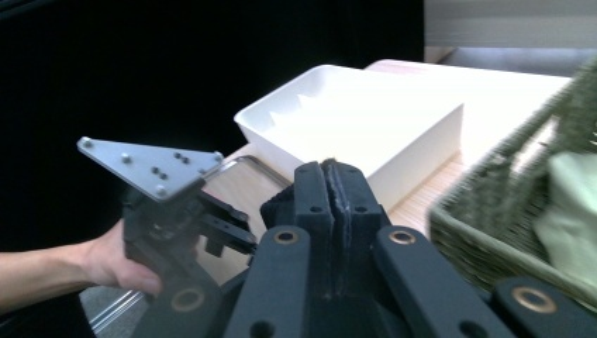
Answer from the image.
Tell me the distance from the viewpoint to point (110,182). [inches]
About 44.9 inches.
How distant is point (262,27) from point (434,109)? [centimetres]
About 103.8 centimetres.
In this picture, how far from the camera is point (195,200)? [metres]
About 0.262 metres.
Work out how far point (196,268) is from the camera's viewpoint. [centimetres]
About 22.9 centimetres.
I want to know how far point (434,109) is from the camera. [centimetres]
About 39.5 centimetres.
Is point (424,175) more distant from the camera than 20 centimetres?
Yes.
